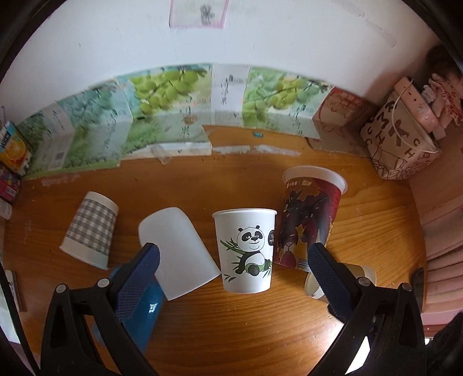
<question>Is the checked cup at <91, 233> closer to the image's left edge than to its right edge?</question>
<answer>Yes.</answer>
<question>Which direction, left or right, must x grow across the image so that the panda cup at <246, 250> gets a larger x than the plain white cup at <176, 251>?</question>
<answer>Right.</answer>
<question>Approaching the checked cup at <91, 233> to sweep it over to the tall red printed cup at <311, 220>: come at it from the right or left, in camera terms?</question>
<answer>Left.</answer>
